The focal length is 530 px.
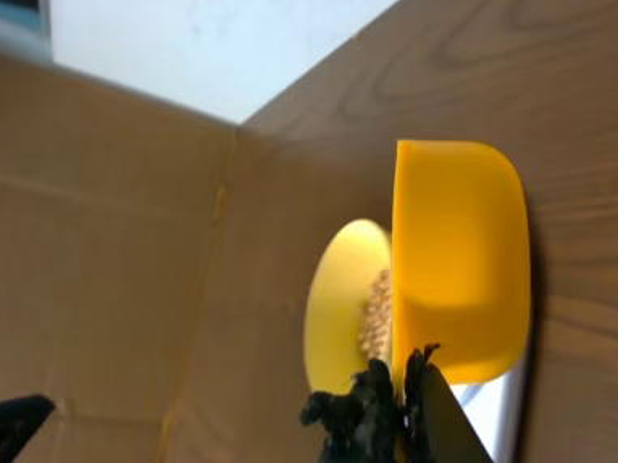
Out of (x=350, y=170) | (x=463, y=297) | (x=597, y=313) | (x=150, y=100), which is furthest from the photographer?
(x=150, y=100)

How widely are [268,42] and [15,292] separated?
0.62 m

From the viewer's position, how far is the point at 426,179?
113 mm

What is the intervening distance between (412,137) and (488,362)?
0.38 metres

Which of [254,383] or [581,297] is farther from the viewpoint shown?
[254,383]

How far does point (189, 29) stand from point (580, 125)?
61.4 cm

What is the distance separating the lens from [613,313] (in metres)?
0.25

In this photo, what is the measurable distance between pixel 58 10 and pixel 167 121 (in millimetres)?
302

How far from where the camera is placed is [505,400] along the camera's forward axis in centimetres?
27.7

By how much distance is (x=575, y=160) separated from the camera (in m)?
0.29

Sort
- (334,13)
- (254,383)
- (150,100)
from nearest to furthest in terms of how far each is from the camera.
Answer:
(334,13) → (254,383) → (150,100)

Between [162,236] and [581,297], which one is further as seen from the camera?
[162,236]

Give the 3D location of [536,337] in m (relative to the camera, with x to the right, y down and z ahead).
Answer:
(0.132, 0.062, 0.289)

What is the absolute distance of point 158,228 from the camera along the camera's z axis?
1.06 metres

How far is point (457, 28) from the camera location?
44.1 centimetres

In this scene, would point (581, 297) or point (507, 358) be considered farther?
point (581, 297)

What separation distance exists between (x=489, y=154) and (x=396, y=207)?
0.03 m

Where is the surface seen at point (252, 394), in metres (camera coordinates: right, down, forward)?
(-0.069, 0.209, 0.693)

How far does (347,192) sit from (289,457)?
282 mm

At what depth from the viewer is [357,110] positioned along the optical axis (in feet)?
1.96

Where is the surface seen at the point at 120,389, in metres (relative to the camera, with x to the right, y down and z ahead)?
(-0.339, 0.289, 1.019)

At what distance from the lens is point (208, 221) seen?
1.09 meters

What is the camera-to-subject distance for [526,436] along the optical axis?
27.9cm
